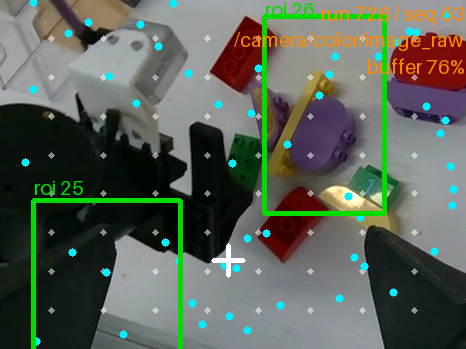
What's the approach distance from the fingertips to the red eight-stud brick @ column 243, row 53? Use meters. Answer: 0.274m
